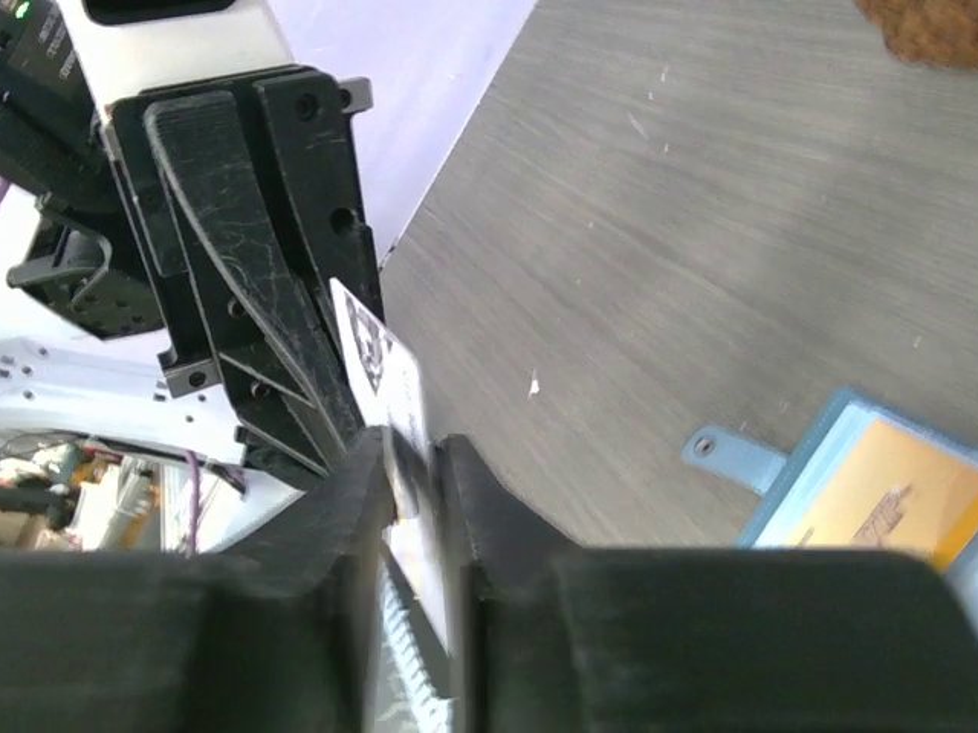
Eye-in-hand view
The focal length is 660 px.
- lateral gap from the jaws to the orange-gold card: right 197 millimeters
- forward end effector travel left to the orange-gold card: 46 millimeters
